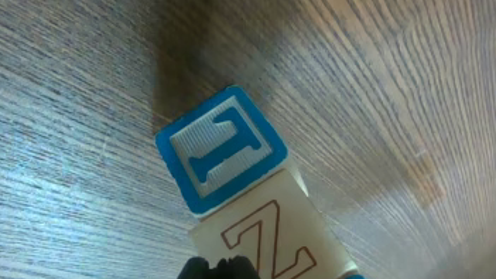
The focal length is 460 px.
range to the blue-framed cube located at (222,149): 12.0 cm
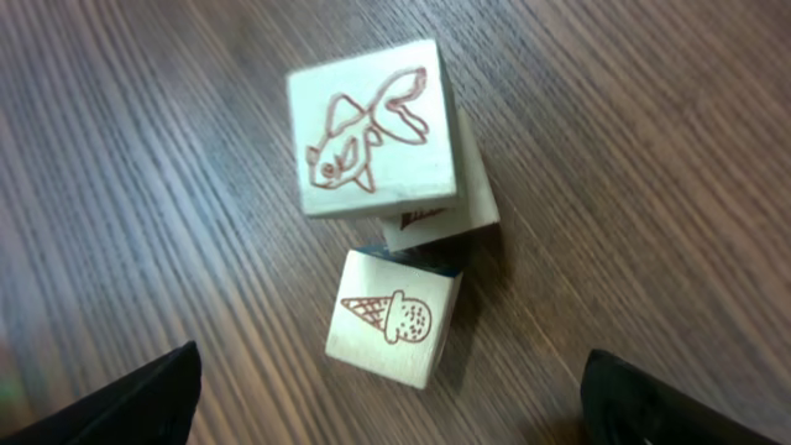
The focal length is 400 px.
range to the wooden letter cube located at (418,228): 10.2 cm
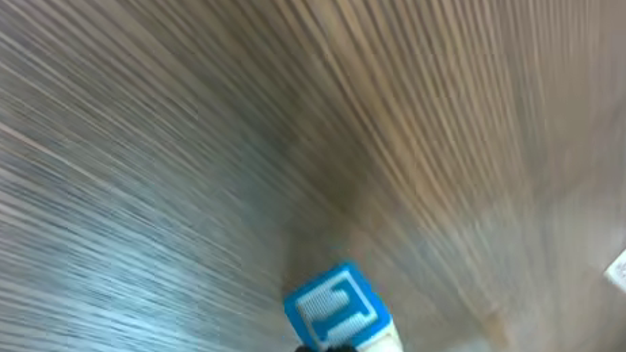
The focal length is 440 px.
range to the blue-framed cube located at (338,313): 14.8 cm
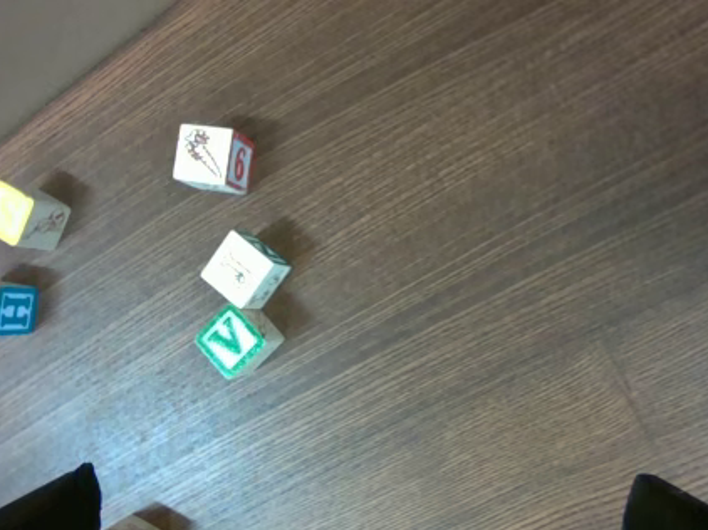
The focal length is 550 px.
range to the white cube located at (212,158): 28.1 cm
